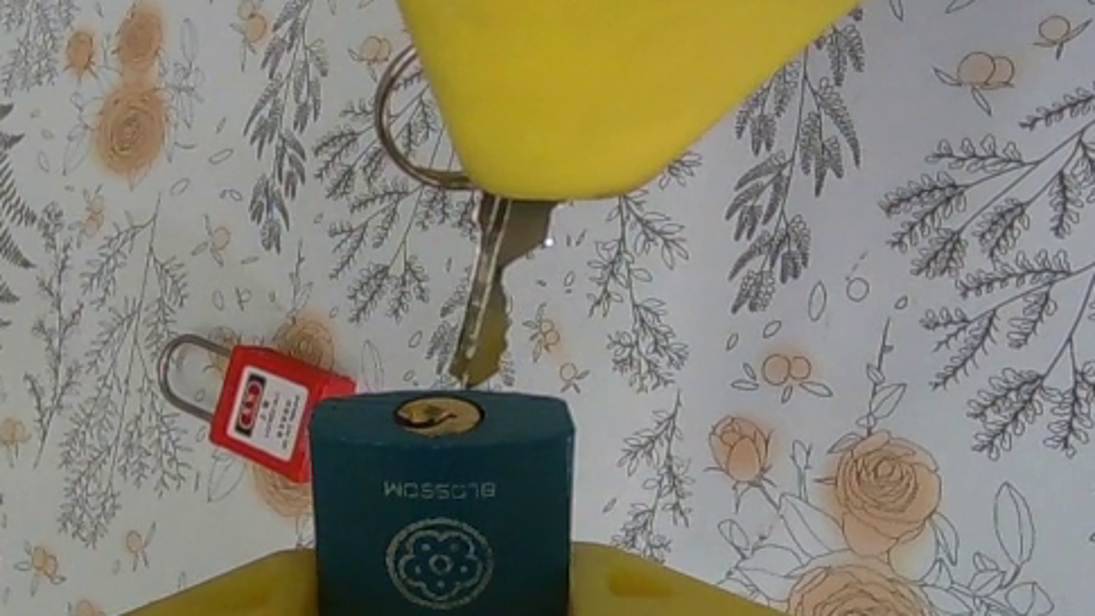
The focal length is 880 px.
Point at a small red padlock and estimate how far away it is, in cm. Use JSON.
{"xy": [269, 393], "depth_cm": 31.9}
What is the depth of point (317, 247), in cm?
34.2
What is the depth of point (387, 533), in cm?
8.1
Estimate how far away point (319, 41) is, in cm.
35.4
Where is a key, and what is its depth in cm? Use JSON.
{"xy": [511, 224], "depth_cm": 7.6}
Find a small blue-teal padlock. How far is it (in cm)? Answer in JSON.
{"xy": [441, 488], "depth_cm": 7.9}
